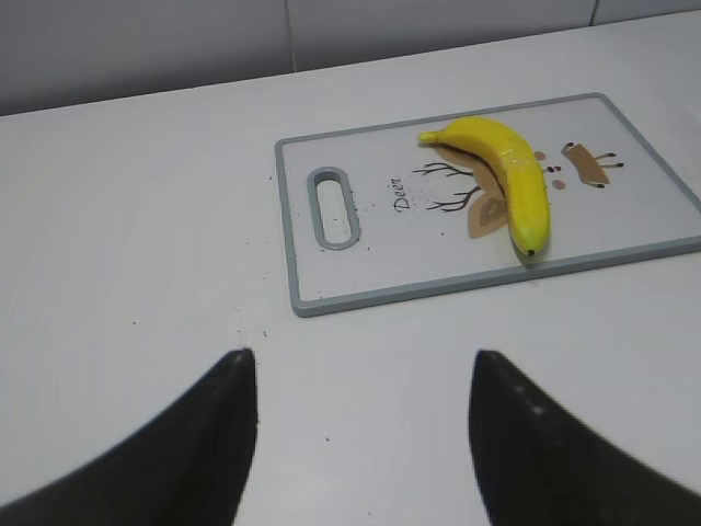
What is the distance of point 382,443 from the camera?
0.355 m

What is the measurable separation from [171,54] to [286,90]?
0.496 ft

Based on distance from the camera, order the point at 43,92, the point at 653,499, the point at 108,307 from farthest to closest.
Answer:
the point at 43,92
the point at 108,307
the point at 653,499

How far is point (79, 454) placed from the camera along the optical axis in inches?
14.15

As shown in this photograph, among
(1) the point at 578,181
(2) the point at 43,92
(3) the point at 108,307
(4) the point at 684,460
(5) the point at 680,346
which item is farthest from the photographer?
(2) the point at 43,92

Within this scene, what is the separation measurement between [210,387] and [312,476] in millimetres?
273

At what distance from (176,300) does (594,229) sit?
13.96 inches

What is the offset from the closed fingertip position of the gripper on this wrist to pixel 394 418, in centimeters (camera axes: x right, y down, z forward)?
(2.6, 8.4, 24.5)

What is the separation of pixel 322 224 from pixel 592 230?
23.3 centimetres

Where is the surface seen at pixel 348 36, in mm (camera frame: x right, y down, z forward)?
(-6, -263, 677)

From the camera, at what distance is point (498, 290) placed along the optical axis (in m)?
0.431

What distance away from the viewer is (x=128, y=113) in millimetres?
621

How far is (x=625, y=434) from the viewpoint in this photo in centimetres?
35.1

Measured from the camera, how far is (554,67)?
2.107ft

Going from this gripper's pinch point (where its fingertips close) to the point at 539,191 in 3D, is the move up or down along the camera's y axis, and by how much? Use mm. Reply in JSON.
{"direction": "up", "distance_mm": 79}

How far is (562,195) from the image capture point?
1.605 feet

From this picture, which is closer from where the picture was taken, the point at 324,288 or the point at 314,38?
the point at 324,288

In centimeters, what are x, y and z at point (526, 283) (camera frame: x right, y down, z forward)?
(13.9, 3.0, 43.4)

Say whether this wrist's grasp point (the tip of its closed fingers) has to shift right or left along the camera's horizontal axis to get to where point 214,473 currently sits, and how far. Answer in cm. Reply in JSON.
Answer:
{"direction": "left", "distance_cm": 2.5}

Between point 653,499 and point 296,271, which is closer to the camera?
point 653,499

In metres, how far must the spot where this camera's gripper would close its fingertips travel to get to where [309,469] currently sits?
0.253

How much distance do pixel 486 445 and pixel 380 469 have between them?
0.848 ft

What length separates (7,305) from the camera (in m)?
0.445

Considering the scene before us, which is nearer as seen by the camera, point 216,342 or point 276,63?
point 216,342

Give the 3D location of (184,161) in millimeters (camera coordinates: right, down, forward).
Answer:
(-175, -88, 558)

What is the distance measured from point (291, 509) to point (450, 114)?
0.421m

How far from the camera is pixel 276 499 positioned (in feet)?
1.098
